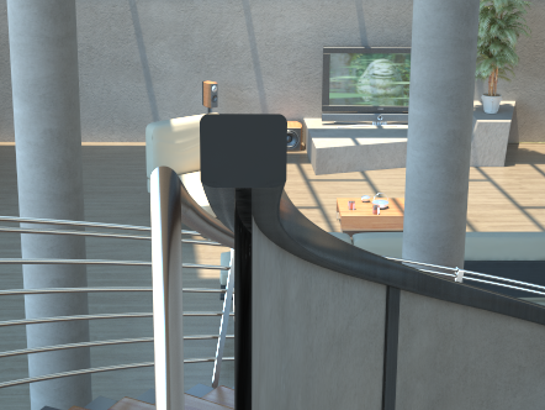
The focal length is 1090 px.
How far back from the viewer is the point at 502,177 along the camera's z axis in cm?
1365

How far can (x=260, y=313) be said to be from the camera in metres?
2.02

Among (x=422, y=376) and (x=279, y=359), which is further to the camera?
(x=422, y=376)

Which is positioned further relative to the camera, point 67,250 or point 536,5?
point 536,5

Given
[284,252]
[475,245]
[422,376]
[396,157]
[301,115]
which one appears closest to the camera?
[284,252]

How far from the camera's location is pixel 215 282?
10.3m

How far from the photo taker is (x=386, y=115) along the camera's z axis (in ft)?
48.0

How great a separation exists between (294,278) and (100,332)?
22.7 feet

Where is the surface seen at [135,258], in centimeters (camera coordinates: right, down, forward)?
(-136, 53, 1089)

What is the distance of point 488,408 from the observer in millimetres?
4718

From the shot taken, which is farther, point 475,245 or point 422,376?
point 475,245

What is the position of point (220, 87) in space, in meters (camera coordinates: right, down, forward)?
(-0.71, -1.61, 14.87)

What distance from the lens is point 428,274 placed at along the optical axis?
3.87 metres

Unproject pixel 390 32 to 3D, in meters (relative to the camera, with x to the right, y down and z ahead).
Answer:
(1.59, -2.33, 14.68)

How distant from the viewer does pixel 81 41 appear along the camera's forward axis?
48.0ft

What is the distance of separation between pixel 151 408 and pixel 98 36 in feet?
35.3

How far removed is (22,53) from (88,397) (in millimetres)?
2217

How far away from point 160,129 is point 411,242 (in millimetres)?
5758

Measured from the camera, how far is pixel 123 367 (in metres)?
4.68

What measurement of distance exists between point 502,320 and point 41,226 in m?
2.97

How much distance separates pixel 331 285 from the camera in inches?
120

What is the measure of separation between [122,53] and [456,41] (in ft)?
29.9

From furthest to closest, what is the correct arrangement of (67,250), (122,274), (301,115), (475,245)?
(301,115) > (122,274) > (475,245) > (67,250)
